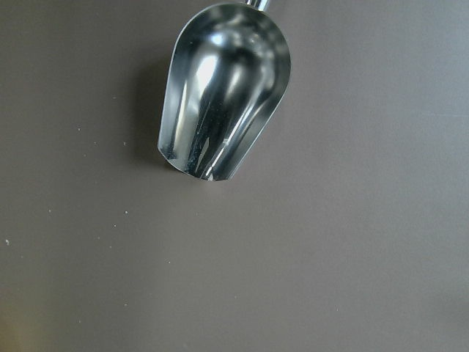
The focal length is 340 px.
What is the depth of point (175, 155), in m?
0.301
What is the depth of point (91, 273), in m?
0.318
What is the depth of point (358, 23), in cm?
32.0
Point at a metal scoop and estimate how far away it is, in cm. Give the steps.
Location: (229, 77)
Edges: (168, 78), (281, 97)
Apparent size = √((281 − 168)² + (97 − 78)²) = 115 px
Physical size ≈ 9.6 cm
Distance = focal length × physical size ÷ apparent size = 340 × 9.6 ÷ 115 = 28.4 cm
